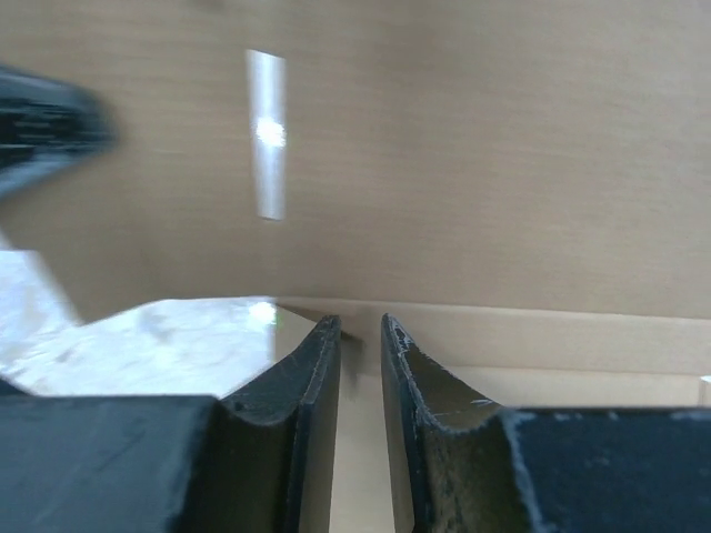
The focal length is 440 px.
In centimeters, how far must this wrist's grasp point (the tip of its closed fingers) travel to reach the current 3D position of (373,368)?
3.5

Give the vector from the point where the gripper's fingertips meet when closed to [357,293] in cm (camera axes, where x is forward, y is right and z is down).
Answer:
(0.5, -0.1, -1.1)

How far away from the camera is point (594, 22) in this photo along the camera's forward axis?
9.7 centimetres

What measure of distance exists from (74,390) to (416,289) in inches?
8.63

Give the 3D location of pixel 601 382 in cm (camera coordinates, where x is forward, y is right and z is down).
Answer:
(17.9, 9.8, 4.5)

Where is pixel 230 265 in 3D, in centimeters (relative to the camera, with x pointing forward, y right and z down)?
(13.8, -4.2, -0.2)

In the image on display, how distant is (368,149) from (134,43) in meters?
0.06

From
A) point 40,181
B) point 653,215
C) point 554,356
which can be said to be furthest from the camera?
point 554,356

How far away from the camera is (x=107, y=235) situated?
117 millimetres

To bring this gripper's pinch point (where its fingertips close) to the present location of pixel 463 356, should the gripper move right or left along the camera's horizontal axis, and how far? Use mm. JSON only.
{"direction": "right", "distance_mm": 41}

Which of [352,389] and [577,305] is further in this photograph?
[352,389]

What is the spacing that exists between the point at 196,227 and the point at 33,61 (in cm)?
5.1

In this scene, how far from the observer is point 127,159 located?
106mm

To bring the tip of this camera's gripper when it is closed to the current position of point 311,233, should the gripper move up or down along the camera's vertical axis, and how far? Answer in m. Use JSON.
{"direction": "up", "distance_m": 0.030}

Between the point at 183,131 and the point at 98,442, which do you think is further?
the point at 183,131

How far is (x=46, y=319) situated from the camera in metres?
0.25

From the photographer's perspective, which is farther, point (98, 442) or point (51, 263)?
point (51, 263)

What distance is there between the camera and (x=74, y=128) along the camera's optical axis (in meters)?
0.09

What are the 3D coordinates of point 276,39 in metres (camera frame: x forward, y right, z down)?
(0.094, -0.019, -0.051)

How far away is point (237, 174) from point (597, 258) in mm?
112

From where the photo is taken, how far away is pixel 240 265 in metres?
0.14

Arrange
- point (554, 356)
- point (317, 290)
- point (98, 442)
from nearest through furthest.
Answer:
point (98, 442), point (317, 290), point (554, 356)

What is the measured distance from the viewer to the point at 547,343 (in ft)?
0.55

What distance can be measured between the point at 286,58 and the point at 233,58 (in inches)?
0.45

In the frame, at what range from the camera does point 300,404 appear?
7.6 cm

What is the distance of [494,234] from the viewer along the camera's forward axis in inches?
5.18

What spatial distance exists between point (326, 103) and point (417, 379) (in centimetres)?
6.7
